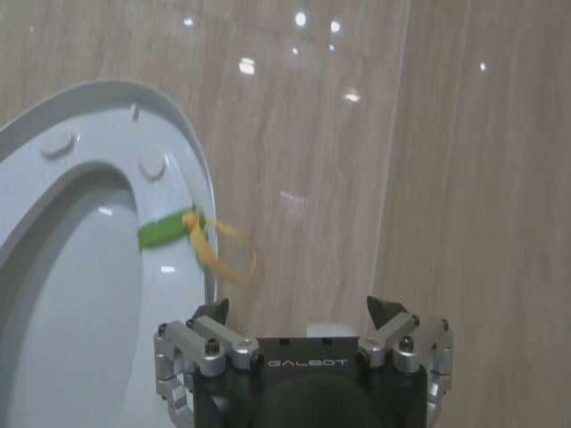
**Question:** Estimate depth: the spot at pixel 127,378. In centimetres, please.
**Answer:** Close to 38 cm.

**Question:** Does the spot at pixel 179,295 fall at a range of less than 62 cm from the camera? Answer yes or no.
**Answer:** yes

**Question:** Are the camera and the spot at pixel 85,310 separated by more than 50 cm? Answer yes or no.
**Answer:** no

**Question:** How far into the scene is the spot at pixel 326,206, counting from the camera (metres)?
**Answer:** The depth is 0.69 m.

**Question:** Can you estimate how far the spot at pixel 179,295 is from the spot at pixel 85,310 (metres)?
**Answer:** They're about 0.16 m apart.

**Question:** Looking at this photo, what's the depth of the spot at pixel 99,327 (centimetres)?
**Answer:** About 39 cm.

